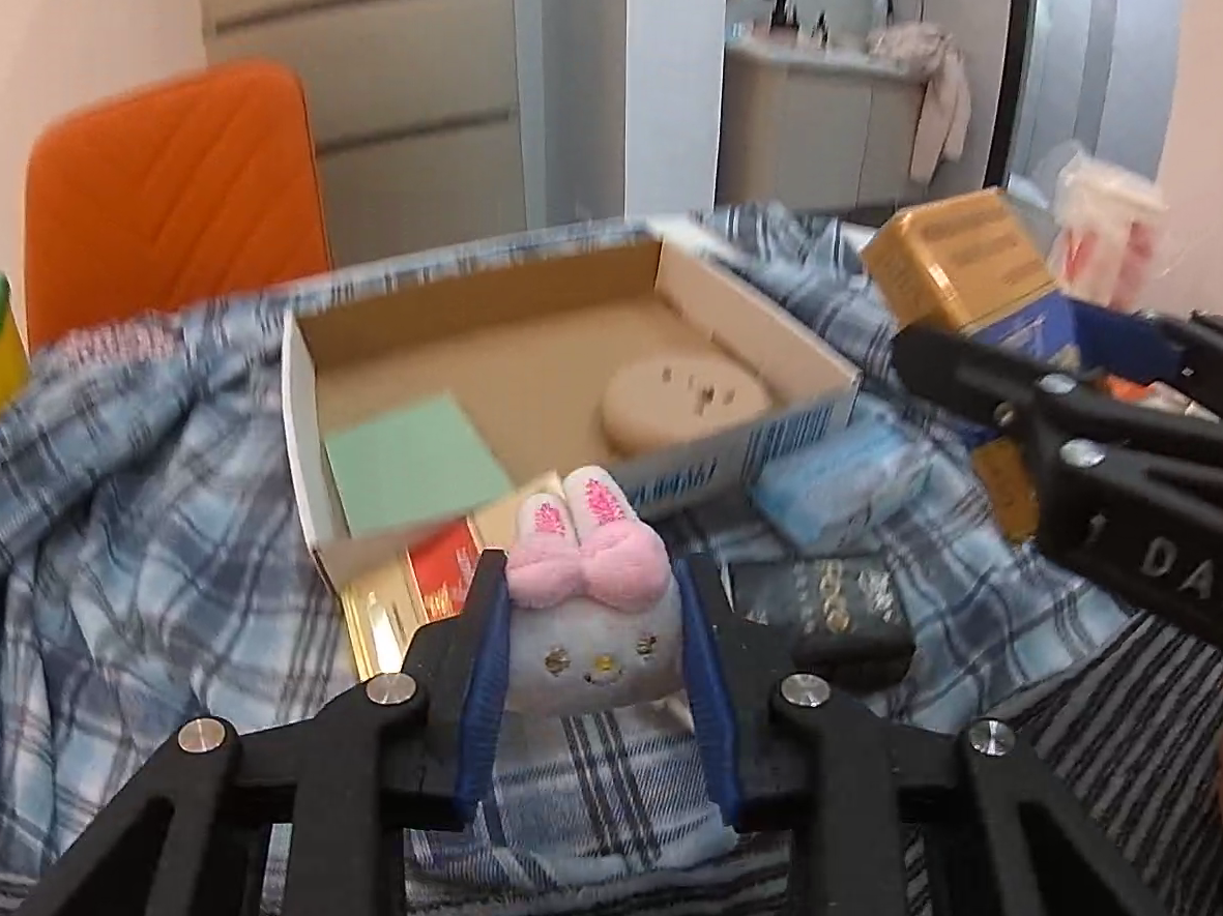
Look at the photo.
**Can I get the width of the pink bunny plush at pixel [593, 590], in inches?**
Roughly 1.2 in.

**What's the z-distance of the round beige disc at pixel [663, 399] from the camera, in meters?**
It's roughly 0.302 m from the lens.

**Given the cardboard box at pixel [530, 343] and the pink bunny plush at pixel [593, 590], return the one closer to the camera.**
The pink bunny plush.

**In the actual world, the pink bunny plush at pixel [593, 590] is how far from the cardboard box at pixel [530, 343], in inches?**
My estimate is 10.9 in.

